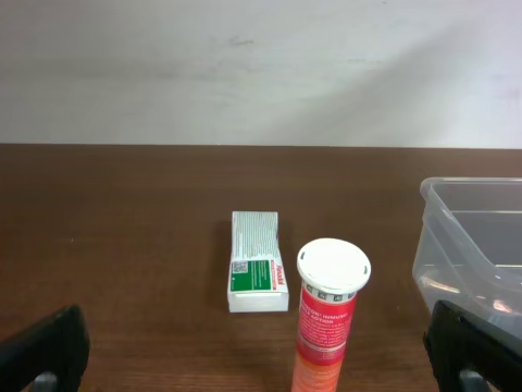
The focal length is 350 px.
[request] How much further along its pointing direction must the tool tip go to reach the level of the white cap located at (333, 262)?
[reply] Roughly 6.2 centimeters.
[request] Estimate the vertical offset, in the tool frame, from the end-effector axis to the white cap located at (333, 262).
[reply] 2.7 centimeters down.
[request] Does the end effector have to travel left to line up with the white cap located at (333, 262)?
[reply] No.
